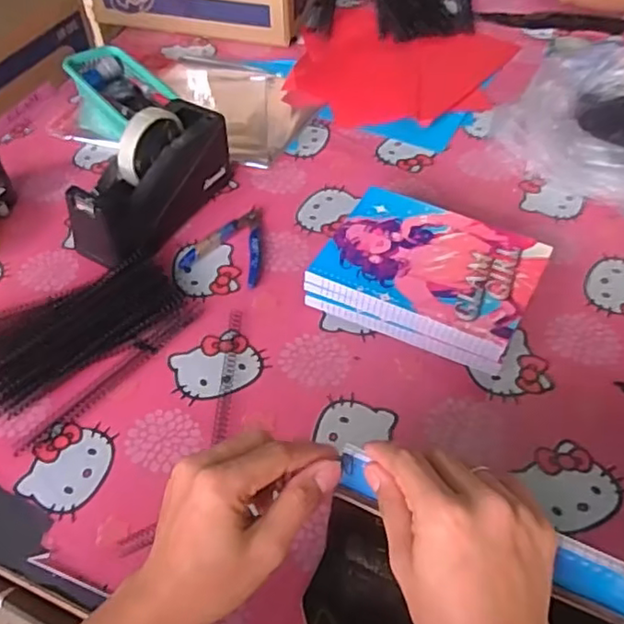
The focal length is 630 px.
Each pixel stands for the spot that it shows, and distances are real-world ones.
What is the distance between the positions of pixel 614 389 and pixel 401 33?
679mm

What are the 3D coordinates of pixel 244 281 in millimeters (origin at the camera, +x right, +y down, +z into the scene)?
(-75, -32, 674)

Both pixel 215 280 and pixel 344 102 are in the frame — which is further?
pixel 344 102

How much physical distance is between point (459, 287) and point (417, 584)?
34.3 cm

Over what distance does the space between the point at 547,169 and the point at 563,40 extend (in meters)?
0.308

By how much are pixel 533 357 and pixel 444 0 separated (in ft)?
2.386

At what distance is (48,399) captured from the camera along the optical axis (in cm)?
56.5

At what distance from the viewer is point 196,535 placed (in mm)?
328

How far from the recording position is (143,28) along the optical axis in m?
1.037

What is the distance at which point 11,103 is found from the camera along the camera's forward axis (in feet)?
3.351

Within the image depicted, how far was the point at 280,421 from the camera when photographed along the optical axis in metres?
0.567

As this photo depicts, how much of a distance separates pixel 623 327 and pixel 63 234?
0.619 metres

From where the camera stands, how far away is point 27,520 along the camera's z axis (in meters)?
0.494

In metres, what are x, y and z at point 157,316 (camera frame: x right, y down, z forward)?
(-0.160, 0.005, 0.632)

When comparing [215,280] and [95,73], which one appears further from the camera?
[95,73]

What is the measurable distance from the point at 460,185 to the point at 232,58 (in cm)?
45.3

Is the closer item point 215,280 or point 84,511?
point 84,511

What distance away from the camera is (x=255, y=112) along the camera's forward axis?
88.3cm

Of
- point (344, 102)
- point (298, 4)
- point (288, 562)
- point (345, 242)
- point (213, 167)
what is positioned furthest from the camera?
point (298, 4)

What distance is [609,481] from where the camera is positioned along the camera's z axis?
53.2cm

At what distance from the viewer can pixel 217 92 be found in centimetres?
91.4

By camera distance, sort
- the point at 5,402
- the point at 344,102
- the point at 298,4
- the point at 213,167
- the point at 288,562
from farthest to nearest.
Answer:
the point at 298,4 > the point at 344,102 > the point at 213,167 > the point at 5,402 > the point at 288,562

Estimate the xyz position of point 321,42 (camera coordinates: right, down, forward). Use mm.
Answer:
(11, -423, 1006)
